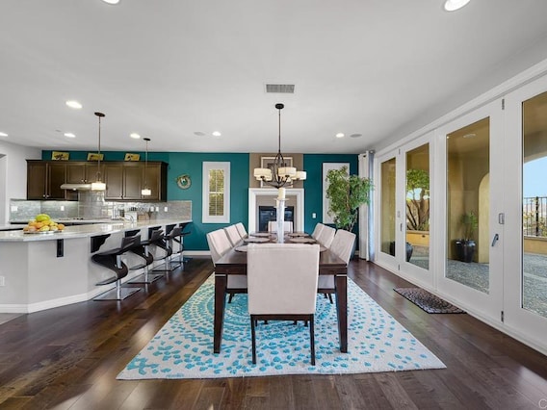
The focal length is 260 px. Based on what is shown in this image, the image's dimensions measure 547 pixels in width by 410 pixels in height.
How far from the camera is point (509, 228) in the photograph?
8.03 ft

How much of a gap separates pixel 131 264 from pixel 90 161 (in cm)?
343

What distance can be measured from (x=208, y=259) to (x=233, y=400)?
468 centimetres

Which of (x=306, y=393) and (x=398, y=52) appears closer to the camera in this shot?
(x=306, y=393)

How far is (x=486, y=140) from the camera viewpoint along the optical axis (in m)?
2.79

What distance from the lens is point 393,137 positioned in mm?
5016

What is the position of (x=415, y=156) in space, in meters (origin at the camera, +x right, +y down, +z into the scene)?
(2.38, -0.81, 4.31)

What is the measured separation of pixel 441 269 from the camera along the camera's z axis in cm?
349

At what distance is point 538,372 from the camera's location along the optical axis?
1.84 m

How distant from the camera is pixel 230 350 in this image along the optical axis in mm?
2185

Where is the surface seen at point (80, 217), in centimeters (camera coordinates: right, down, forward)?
(-492, 33, 669)

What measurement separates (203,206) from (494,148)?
18.9ft

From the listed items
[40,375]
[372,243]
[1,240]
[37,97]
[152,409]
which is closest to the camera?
[152,409]

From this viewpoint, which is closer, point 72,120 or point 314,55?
point 314,55

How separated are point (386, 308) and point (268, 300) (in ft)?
6.03

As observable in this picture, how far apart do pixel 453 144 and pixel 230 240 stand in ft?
10.4

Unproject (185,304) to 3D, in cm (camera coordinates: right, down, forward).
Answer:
(-109, 124, 323)

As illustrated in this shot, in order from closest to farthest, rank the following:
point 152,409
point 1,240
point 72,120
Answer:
point 152,409
point 1,240
point 72,120

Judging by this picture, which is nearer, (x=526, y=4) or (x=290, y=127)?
(x=526, y=4)

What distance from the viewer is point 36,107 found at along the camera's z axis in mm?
3839

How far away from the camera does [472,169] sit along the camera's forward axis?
3042mm

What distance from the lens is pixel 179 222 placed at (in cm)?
605

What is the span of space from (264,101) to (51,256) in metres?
3.29
